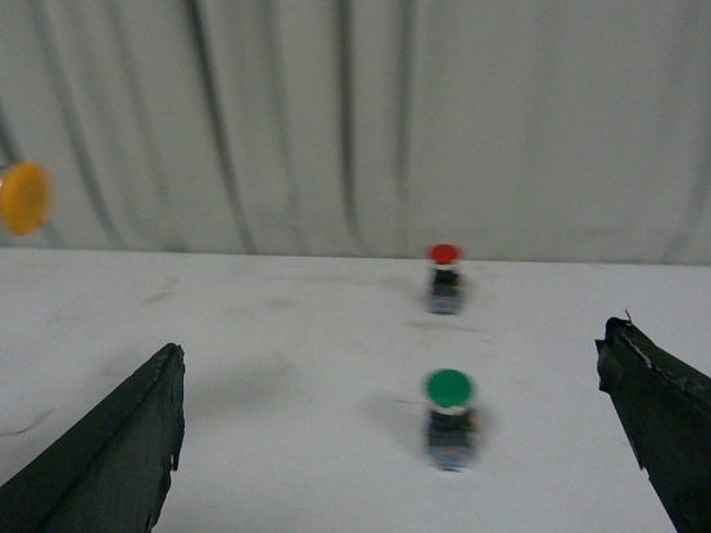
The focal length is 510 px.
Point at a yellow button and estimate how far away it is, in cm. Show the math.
Position in the image: (23, 198)
Edges: (12, 231), (36, 165)
Apparent span = sqrt((36 - 12)**2 + (231 - 165)**2) = 70 px
Real span ~ 4.0 cm
Distance from the camera = focal length * real span / apparent span = 510 * 4.0 / 70 = 29.1 cm
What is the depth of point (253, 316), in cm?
61.9
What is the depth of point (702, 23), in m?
0.515
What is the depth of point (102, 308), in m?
0.662
